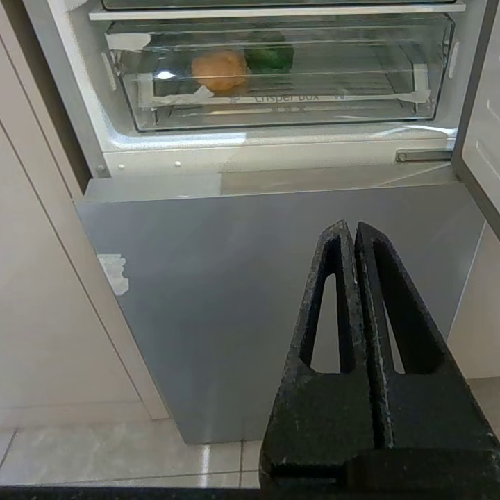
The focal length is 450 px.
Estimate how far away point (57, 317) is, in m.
0.907
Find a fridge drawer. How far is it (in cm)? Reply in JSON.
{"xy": [216, 73], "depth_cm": 67.1}
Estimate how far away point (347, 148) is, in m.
0.687
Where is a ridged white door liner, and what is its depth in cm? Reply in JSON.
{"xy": [114, 261], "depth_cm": 70.7}
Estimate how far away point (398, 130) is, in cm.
68.4
